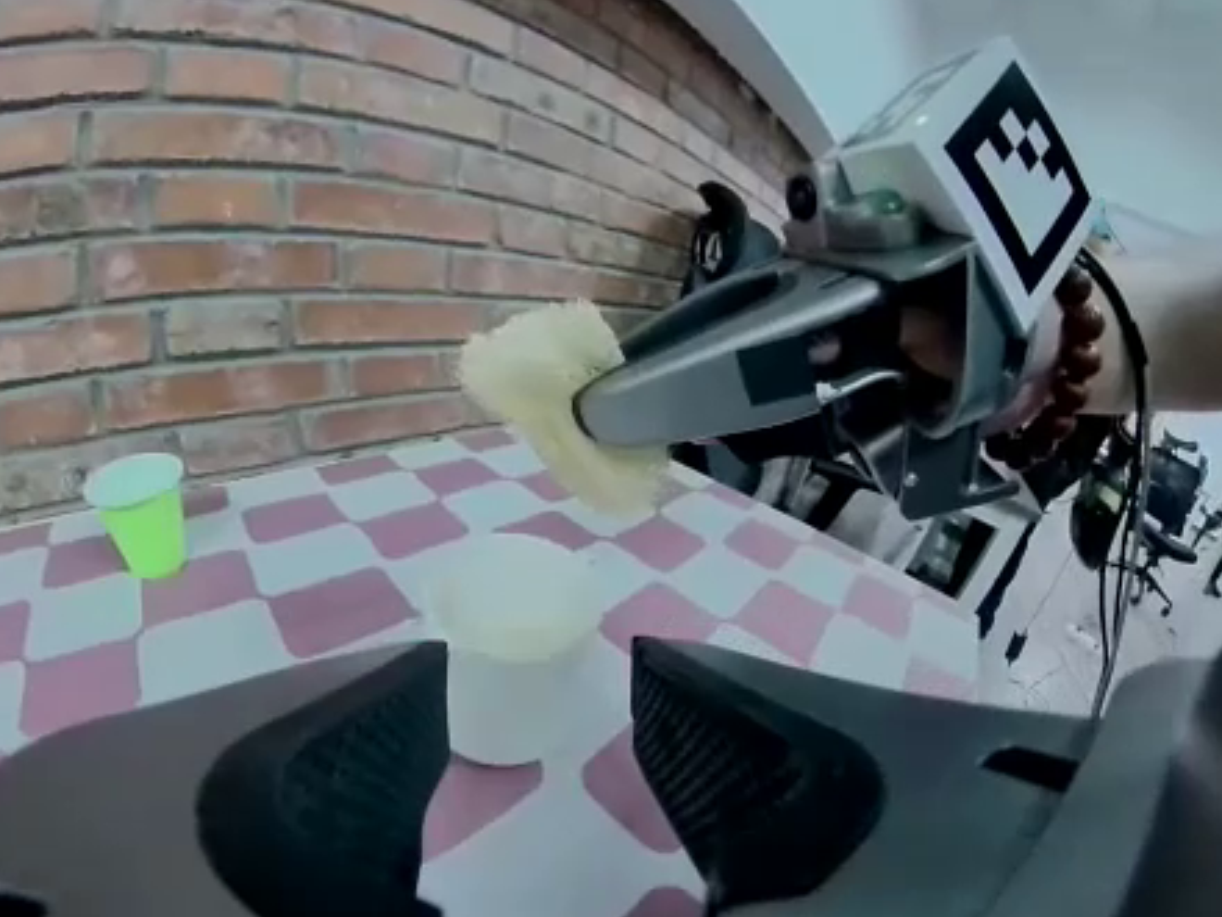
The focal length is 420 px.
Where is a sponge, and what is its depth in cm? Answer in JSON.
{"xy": [556, 387], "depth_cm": 14.9}
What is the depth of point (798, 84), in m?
0.61
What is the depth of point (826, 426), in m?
0.17
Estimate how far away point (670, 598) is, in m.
0.33
